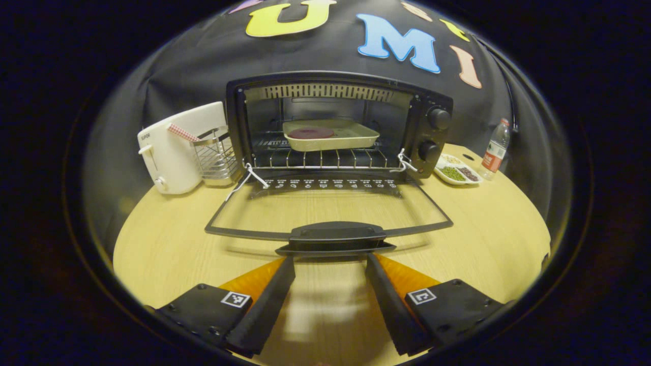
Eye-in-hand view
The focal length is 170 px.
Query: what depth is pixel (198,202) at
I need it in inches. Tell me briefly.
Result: The distance from the camera to pixel (198,202) is 9.2 in.
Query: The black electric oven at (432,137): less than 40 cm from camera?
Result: yes
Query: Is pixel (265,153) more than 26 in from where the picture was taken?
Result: no
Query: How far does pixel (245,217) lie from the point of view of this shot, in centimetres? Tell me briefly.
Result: Seen from the camera, pixel (245,217) lies at a depth of 21.3 cm.
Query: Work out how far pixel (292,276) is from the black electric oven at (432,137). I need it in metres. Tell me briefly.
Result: Pixel (292,276) and the black electric oven at (432,137) are 0.287 m apart.
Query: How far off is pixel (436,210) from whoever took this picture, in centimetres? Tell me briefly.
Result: Pixel (436,210) appears at a camera distance of 22.2 cm.
